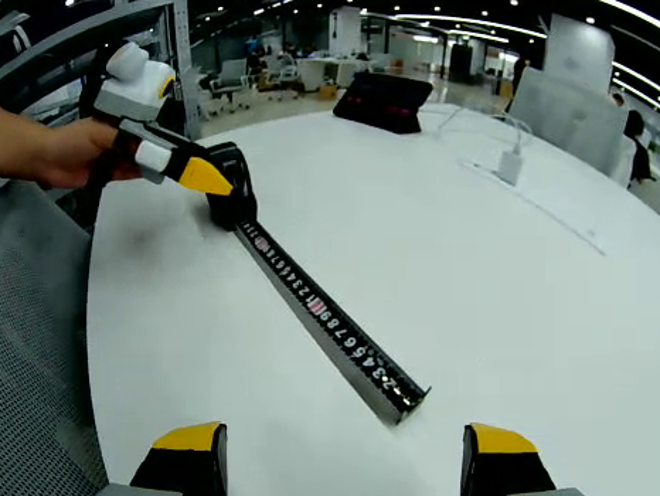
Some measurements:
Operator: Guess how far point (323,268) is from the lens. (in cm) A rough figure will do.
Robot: 26 centimeters
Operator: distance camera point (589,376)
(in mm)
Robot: 163 millimeters
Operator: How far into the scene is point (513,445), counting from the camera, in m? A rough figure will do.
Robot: 0.07 meters
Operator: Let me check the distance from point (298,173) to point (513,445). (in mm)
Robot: 402 millimeters
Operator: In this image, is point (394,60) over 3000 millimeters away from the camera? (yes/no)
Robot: Yes
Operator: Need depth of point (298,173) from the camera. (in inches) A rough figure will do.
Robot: 16 inches
